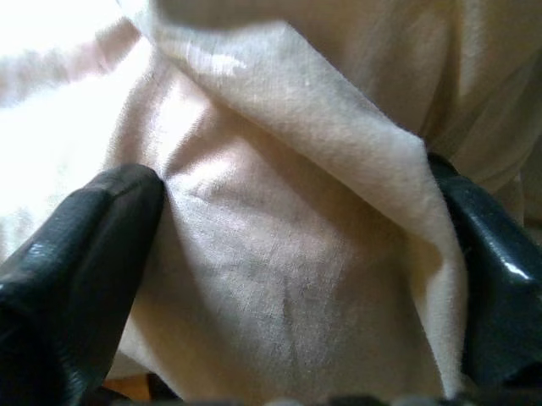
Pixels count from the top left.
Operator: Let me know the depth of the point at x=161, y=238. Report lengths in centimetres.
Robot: I'd estimate 9.1cm.
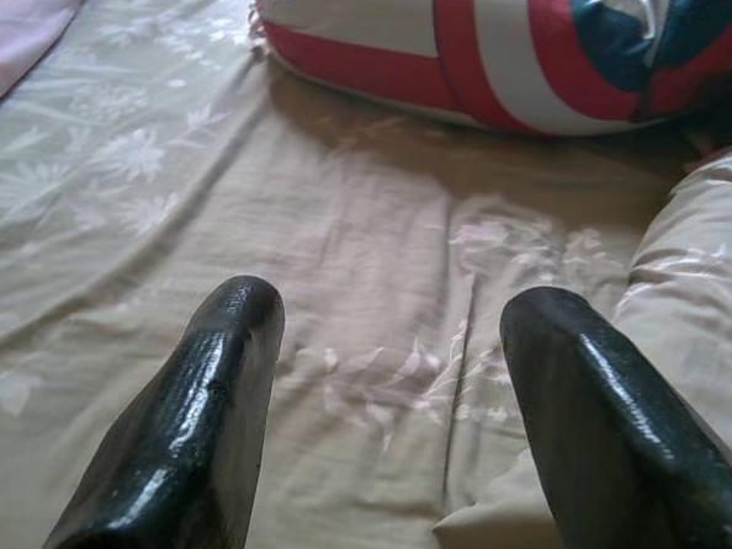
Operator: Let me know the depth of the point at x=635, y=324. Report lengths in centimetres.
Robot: I'd estimate 39.9cm.
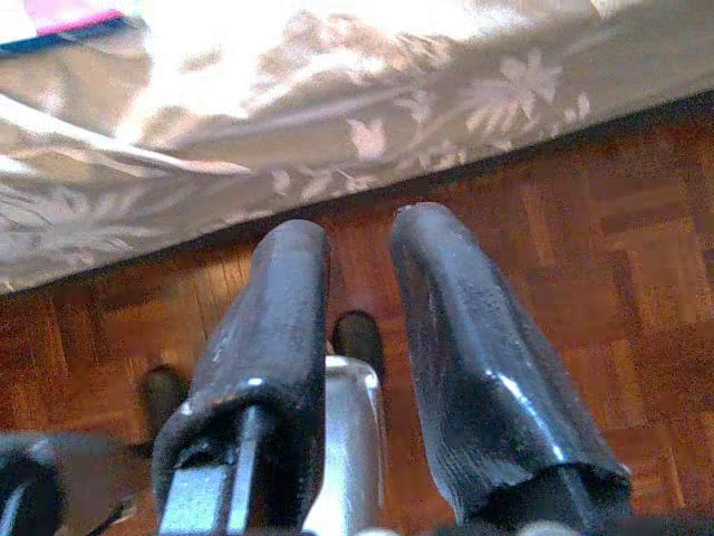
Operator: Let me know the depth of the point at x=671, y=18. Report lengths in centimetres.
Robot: I'd estimate 30.4cm.
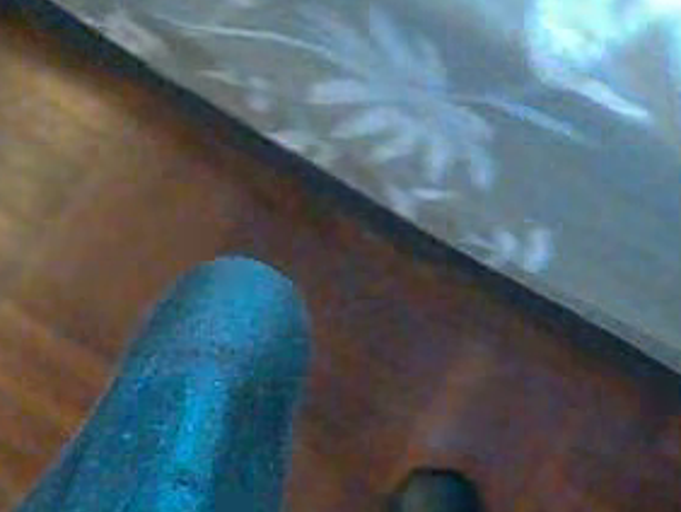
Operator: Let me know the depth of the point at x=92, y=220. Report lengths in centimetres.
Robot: I'd estimate 68.0cm.
